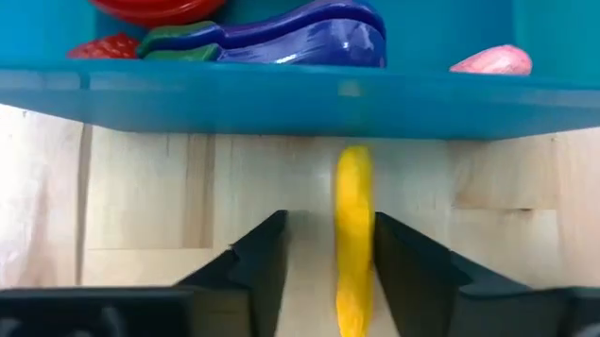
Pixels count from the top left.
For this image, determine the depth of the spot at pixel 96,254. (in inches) 4.0
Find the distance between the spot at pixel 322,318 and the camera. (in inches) 4.1
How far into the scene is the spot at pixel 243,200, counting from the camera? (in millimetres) 108
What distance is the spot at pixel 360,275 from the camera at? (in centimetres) 9.8
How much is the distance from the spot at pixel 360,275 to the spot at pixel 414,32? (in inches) 3.8
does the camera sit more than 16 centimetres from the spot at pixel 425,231 no
